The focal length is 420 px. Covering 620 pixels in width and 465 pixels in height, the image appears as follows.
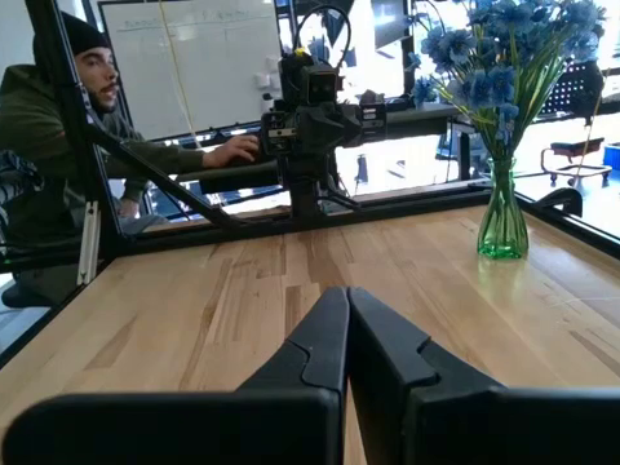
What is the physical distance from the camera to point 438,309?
17.89 inches

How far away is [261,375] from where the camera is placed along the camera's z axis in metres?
0.06

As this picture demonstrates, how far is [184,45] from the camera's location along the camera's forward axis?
287.1 cm

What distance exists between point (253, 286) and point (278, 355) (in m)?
0.51

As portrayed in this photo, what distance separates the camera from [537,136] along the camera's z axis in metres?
3.43

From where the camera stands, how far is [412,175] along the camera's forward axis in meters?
3.55

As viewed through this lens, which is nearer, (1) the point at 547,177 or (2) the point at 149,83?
(2) the point at 149,83

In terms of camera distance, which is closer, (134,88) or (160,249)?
(160,249)

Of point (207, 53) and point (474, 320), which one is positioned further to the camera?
point (207, 53)

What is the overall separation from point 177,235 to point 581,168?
3.70 metres

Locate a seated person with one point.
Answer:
(58, 144)

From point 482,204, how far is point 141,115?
110.04 inches

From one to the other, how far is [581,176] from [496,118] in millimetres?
3614

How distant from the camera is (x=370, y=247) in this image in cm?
64.8

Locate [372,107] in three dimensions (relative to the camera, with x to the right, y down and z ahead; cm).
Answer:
(9.0, -18.0, 60.5)

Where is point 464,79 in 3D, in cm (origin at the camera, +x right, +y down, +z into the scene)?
(15.3, -15.2, 41.4)

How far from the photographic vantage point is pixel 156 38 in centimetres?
284.3

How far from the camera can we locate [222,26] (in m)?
2.87
